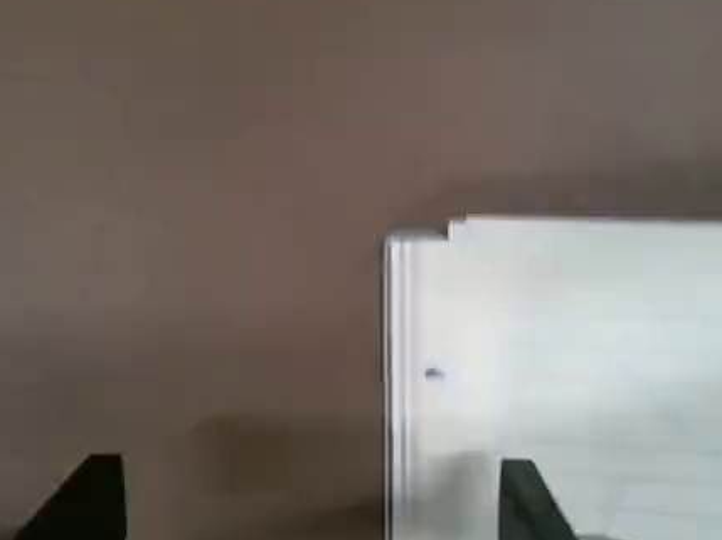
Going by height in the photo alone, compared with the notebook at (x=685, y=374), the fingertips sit lower.
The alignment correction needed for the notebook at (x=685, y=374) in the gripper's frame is 91 millimeters to the right and 21 millimeters up.
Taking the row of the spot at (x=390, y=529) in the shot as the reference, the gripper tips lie above it.
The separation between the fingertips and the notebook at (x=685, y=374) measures 94 millimeters.
